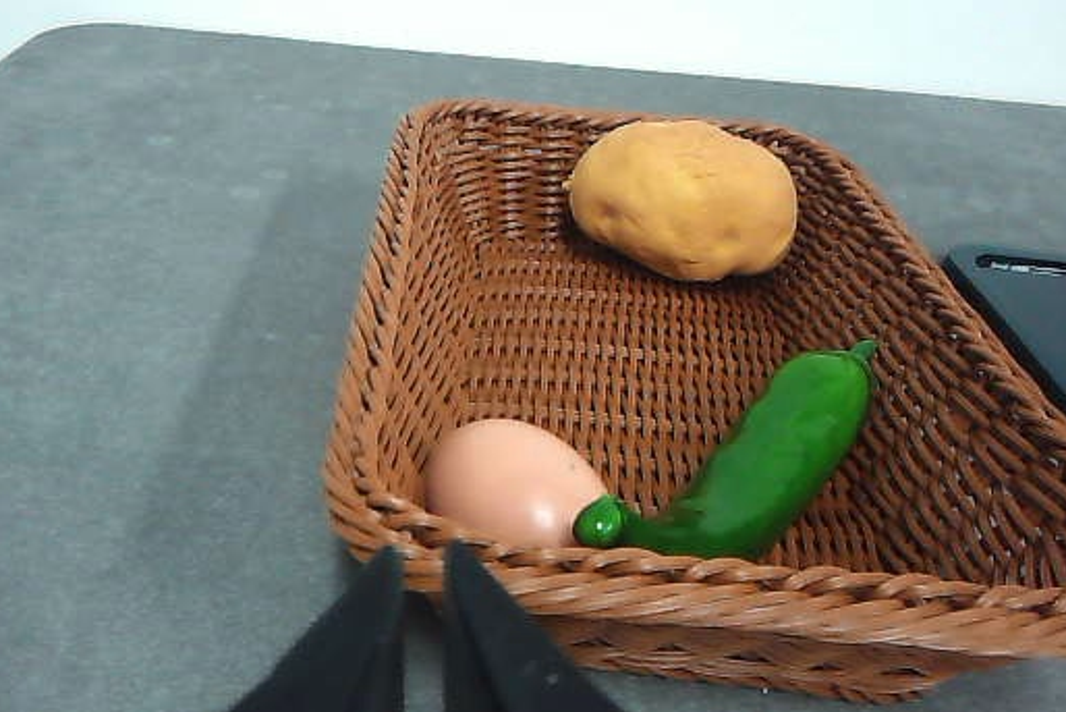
direction to move the wicker basket at pixel <409, 262> to reach the green pepper, left or right: right
Carrying the wicker basket at pixel <409, 262> to the orange-brown potato means a horizontal move to the right in the frame.
In this shot, the vertical image direction of the green pepper with respect to the orange-brown potato is down.
Considering only the image's vertical axis, the way the wicker basket at pixel <409, 262> lies from the green pepper is up.
